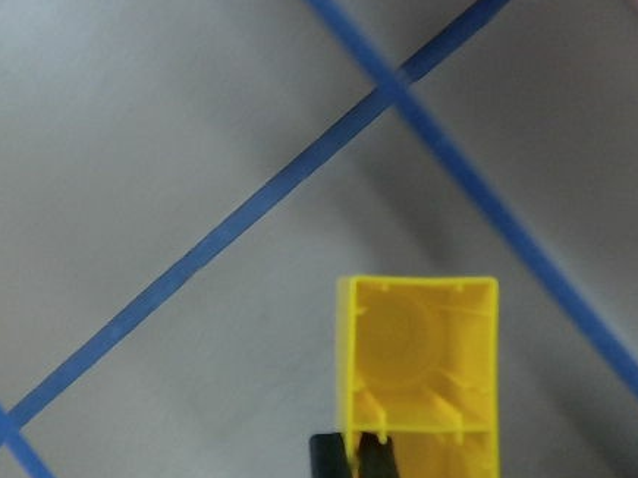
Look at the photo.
Say the depth of point [141, 365]. [centimeters]
32.1 centimeters

Compute the depth of point [272, 320] in camera coordinates. [centimeters]
31.2 centimeters

Give the depth of point [398, 235] relative to the camera. [centimeters]
30.3 centimeters

What's the range from the camera to point [239, 135] (centimeters)?
30.8 centimeters

Give me the direct distance from point [361, 399] to point [398, 235]. [centimeters]
12.2 centimeters

between point [361, 399] and point [81, 226] which is further from camera
point [81, 226]

What's the depth of point [100, 437] in this frame (centimeters)?
32.5 centimeters

